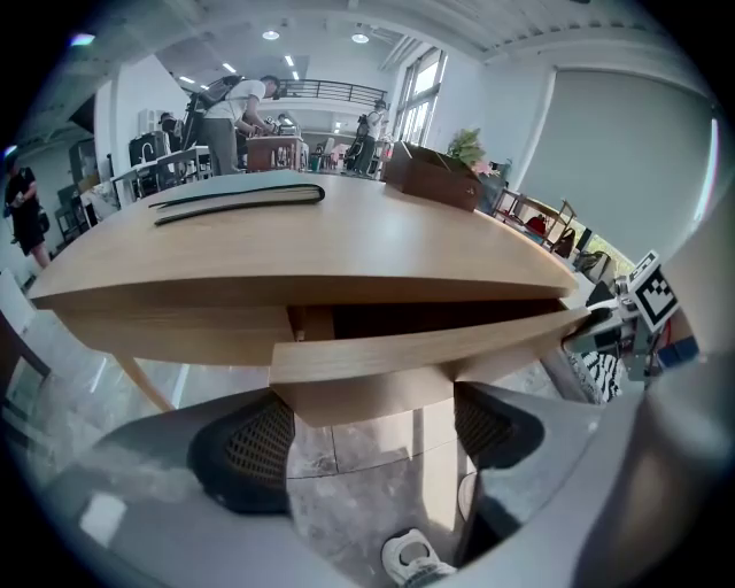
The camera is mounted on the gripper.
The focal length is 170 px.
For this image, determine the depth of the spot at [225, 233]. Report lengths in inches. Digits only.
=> 2.9
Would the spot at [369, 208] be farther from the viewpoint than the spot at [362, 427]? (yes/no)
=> No.
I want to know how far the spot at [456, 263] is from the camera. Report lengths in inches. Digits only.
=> 3.6
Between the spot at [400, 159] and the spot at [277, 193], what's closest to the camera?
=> spot at [277, 193]
